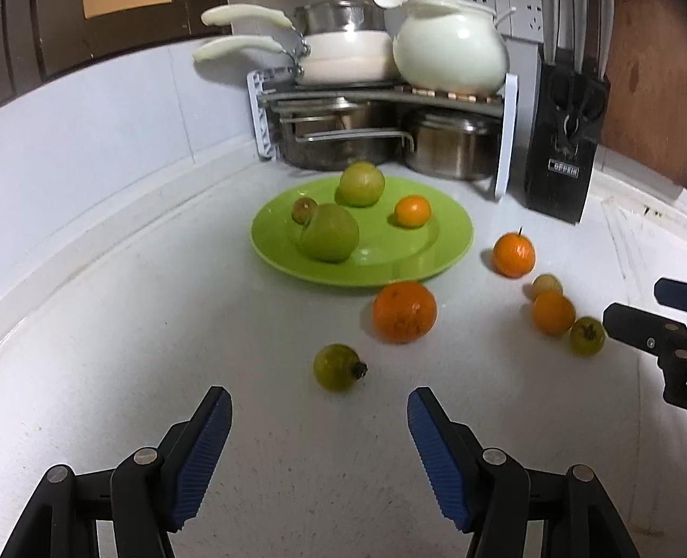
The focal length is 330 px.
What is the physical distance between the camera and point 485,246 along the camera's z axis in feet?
1.018

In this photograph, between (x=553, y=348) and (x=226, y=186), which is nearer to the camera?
(x=553, y=348)

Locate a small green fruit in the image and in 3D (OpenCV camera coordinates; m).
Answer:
(337, 367), at (-0.003, 0.050, 0.179)

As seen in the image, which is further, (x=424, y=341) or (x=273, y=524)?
(x=424, y=341)

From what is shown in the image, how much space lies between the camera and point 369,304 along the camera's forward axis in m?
0.251

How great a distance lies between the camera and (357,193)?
0.352 metres

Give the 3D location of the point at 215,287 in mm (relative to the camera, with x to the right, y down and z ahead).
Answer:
(-114, 6, 277)

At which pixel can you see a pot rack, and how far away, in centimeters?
[376, 95], 38.1 centimeters

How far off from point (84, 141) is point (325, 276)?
35.3 centimetres

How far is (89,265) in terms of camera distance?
0.329 meters

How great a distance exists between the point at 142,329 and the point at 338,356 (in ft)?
0.575

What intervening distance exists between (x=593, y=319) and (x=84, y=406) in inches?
15.18

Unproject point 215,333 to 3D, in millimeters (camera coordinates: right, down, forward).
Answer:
(-96, 40, 232)

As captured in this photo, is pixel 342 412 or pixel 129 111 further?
pixel 129 111

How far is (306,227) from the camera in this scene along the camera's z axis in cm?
27.1

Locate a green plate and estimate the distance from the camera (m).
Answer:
(446, 245), 0.287 m

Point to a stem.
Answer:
[520, 232]

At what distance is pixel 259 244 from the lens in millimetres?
290

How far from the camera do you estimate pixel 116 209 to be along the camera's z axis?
35.0cm

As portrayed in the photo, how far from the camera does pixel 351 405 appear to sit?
0.183 metres

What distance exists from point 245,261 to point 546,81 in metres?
0.391
